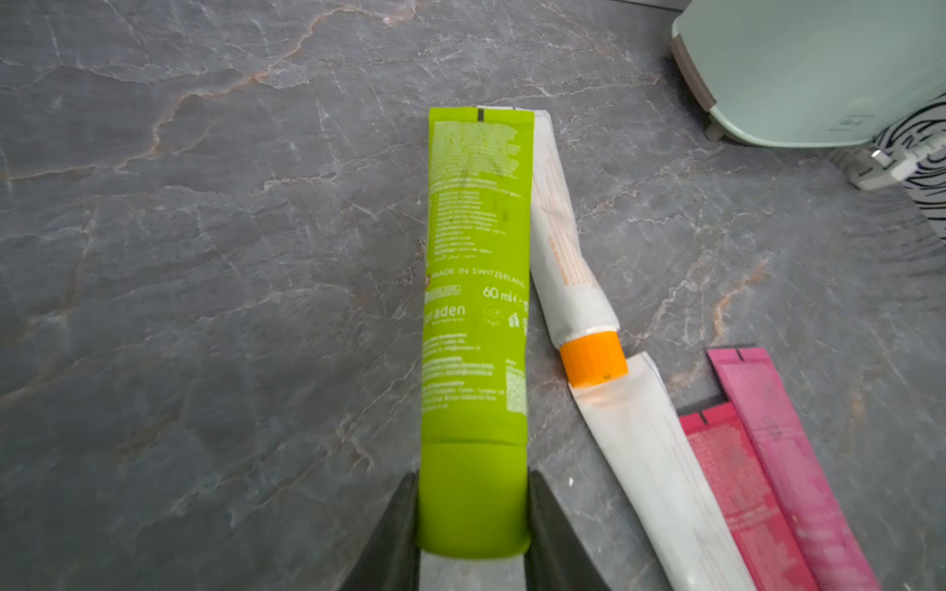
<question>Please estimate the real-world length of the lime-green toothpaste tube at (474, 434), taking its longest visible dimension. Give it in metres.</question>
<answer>~0.112 metres</answer>
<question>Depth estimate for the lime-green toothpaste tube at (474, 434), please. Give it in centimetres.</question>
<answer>~7.7 centimetres</answer>
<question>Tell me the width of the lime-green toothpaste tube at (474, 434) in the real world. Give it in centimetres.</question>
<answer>~2.8 centimetres</answer>
